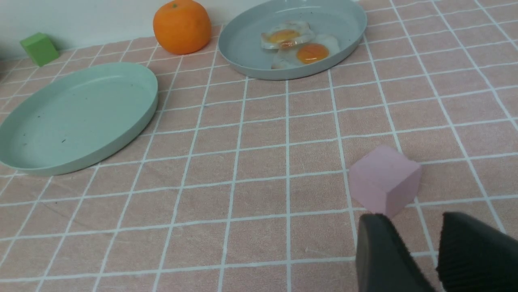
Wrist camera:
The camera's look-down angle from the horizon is 42 deg.
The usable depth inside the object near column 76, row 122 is 0.6 inches.
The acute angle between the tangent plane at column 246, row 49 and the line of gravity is 90 deg.
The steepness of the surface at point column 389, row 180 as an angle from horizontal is 1 deg.
